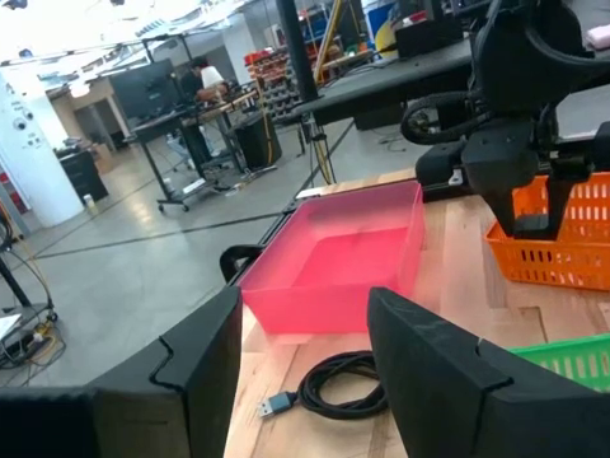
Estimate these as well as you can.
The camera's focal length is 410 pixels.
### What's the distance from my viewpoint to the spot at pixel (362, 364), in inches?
Around 15 inches.

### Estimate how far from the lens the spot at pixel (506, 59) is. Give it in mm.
Around 291 millimeters.

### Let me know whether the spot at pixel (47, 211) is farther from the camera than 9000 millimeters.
No.

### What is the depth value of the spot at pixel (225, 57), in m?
Around 4.82 meters.

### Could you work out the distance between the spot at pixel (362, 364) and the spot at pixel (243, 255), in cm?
Around 32 centimeters.

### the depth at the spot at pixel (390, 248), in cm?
Around 58 centimeters.

